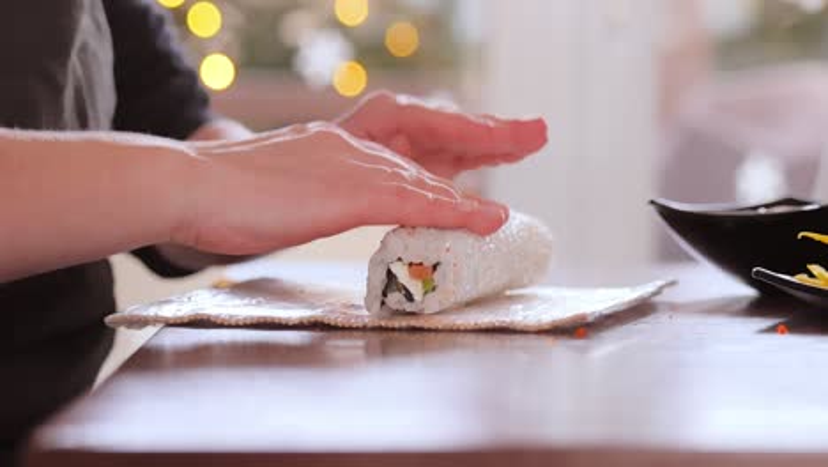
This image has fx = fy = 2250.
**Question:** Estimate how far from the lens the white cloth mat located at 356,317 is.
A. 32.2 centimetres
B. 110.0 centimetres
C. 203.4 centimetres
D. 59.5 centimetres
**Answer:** B

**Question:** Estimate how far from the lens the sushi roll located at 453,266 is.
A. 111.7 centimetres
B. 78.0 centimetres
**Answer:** A

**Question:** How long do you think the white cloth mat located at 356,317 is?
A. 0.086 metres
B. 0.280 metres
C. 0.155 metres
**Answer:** B

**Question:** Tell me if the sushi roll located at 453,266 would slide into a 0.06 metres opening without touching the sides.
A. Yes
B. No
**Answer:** A

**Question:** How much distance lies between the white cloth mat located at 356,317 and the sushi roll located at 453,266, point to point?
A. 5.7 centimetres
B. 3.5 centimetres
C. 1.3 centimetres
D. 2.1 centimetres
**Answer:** A

